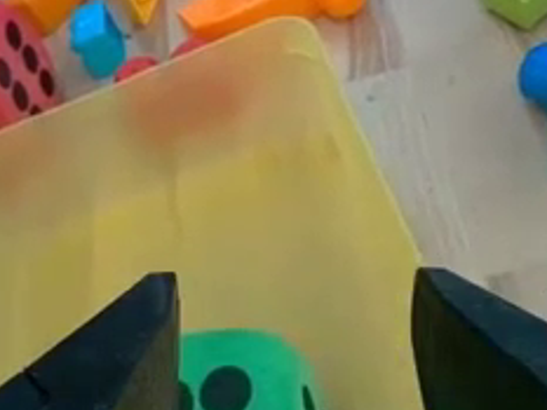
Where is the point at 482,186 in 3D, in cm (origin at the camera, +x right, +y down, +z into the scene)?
(9.3, -0.9, 34.7)

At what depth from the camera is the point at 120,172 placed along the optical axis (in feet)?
1.29

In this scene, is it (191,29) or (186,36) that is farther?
(186,36)

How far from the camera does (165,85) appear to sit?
0.36 m

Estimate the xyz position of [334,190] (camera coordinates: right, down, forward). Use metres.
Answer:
(0.028, -0.007, 0.366)

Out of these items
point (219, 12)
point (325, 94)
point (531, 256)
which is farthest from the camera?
point (219, 12)

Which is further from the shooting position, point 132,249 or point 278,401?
point 132,249

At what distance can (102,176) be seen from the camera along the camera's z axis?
1.284ft

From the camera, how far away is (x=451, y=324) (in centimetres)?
10.0

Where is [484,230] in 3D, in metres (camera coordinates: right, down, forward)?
(0.090, 0.011, 0.334)

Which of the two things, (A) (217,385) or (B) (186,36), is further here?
(B) (186,36)

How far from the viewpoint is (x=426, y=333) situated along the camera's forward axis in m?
0.11

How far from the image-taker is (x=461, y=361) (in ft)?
0.32

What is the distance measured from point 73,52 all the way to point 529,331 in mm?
436

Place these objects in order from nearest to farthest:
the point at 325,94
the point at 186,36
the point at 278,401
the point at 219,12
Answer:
the point at 278,401, the point at 325,94, the point at 219,12, the point at 186,36

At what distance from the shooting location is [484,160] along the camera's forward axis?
0.35 metres

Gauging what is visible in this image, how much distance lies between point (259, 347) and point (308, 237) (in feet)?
0.39

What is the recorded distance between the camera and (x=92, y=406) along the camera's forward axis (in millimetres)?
69

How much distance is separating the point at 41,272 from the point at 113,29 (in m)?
0.15

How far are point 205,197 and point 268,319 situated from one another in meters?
0.08

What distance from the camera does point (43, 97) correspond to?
1.406 ft

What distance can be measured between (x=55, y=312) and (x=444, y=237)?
0.19 m

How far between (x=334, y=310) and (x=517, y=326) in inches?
9.57
